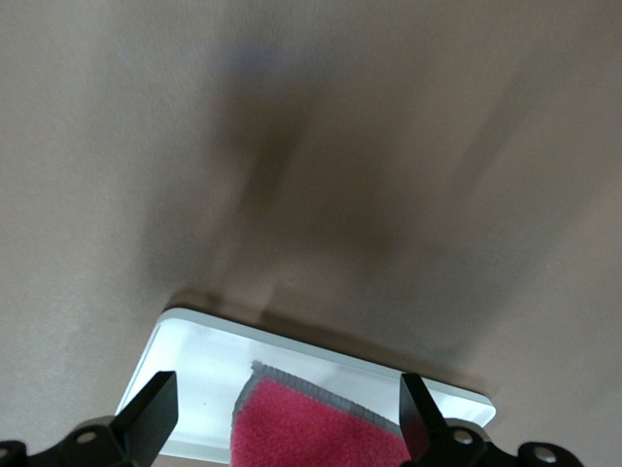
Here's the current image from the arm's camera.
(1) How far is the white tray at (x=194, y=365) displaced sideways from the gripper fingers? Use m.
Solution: 0.056 to the left
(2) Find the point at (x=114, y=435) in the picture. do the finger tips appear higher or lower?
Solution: Higher
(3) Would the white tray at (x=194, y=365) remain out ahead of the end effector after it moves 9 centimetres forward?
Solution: No
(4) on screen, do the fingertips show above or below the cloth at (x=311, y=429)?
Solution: Above
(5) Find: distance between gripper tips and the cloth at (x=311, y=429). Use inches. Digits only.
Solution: 0.8
